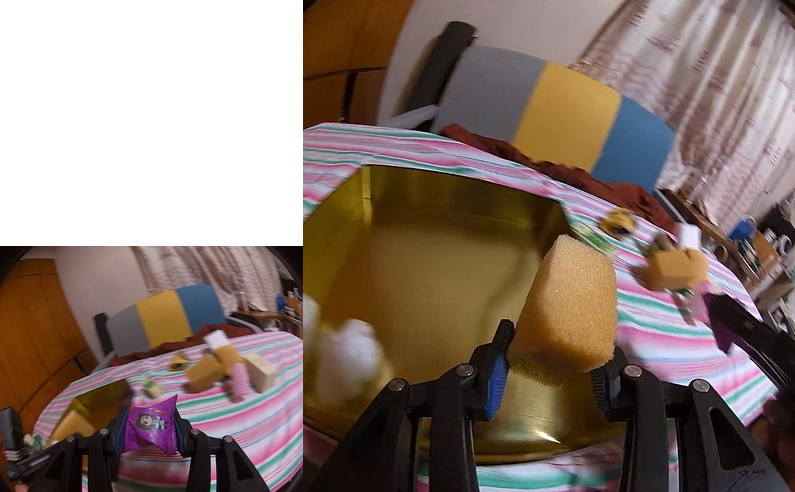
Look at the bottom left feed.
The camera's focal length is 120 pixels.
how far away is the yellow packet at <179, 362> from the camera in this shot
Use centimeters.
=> Somewhere near 34.1 cm.
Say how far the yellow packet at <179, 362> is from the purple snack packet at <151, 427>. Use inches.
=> Approximately 11.1 in.
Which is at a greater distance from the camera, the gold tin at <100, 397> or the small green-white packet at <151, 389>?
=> The gold tin is further away.
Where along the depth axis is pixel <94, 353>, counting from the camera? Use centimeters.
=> It's roughly 151.6 cm from the lens.
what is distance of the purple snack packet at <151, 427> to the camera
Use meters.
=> The purple snack packet at <151, 427> sits about 0.088 m away.
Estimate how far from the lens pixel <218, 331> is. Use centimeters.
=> Around 25.4 cm.
